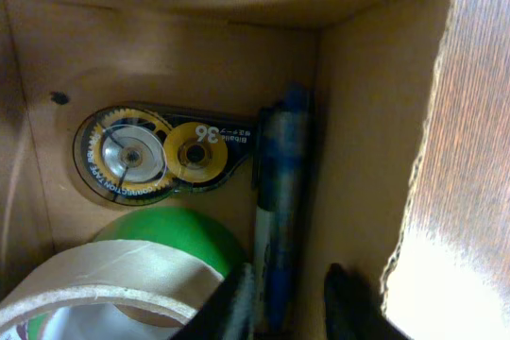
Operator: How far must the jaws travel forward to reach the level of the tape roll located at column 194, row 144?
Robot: 2.5 in
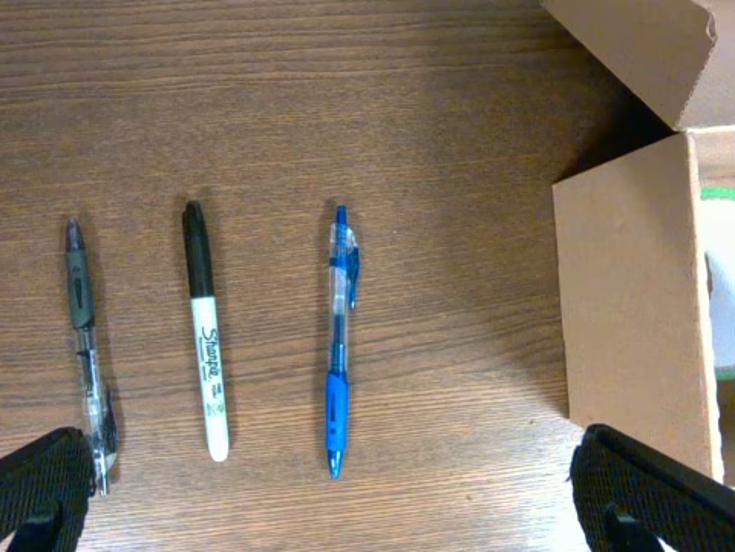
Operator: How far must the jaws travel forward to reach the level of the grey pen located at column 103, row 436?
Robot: 4.9 in
